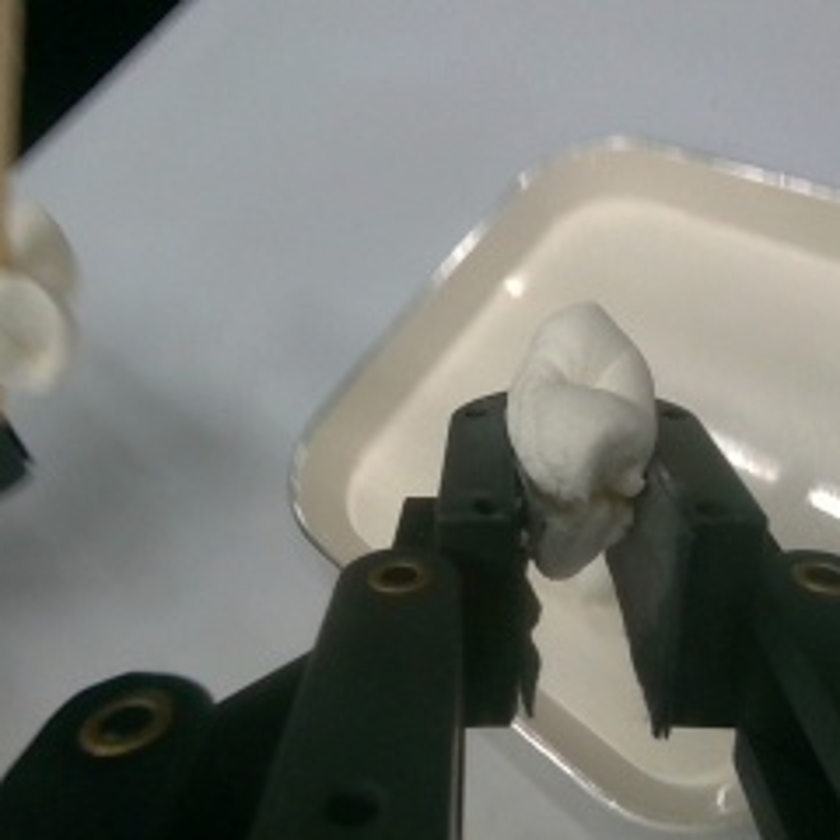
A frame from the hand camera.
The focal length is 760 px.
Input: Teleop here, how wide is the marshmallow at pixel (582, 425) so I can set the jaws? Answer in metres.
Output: Roughly 0.017 m.
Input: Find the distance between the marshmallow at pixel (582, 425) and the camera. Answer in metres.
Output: Roughly 0.089 m from the viewpoint.
